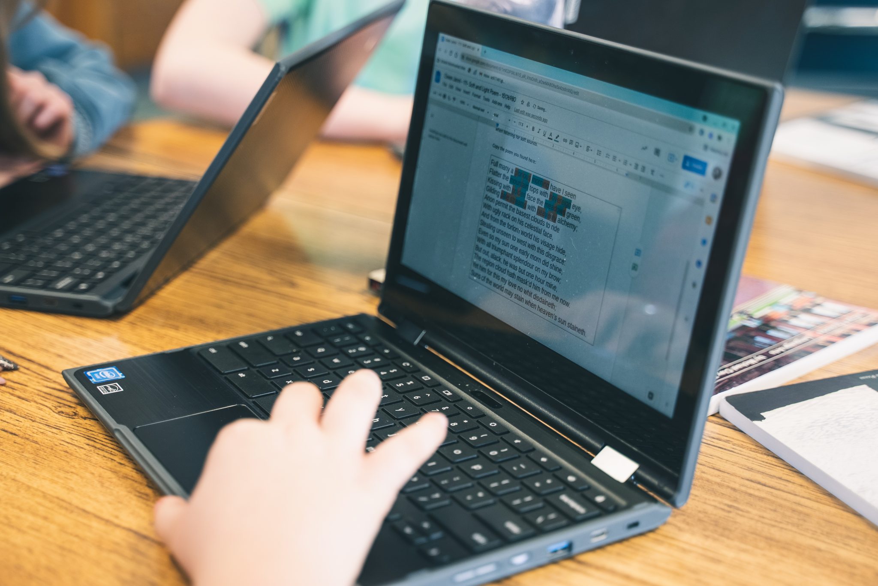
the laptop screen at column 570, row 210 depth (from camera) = 62.0 centimeters
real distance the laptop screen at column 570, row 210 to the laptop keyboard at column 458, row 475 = 14.9 centimeters
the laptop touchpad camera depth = 59.6 centimeters
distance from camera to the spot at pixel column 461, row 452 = 60.0 centimeters
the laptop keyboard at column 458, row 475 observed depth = 58.2 centimeters
